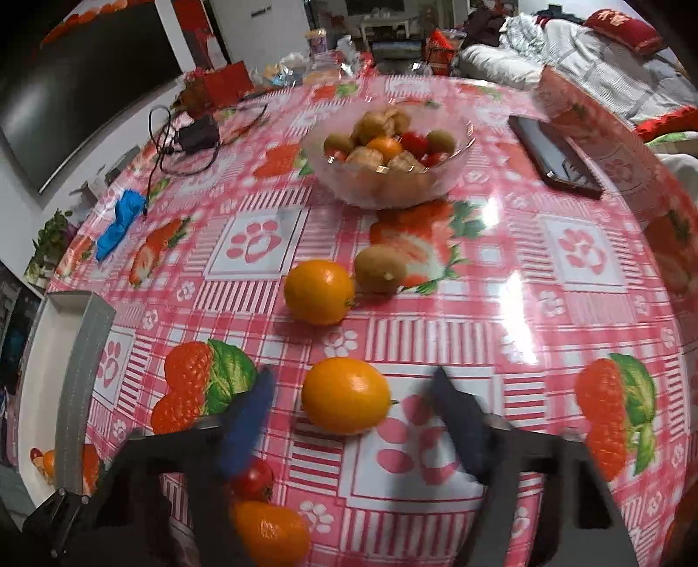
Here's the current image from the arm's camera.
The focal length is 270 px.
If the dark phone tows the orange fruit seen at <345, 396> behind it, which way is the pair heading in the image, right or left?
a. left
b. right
b
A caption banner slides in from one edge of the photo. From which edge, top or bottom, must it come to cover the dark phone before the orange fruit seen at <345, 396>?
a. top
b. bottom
a
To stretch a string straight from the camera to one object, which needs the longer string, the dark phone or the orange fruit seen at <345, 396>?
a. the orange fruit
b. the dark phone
b
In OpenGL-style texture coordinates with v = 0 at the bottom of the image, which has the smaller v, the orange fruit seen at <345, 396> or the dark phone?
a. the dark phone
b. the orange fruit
b
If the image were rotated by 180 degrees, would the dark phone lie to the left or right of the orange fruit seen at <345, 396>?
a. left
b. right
a
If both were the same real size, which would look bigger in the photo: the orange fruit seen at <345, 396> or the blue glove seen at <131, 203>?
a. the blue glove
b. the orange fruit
b
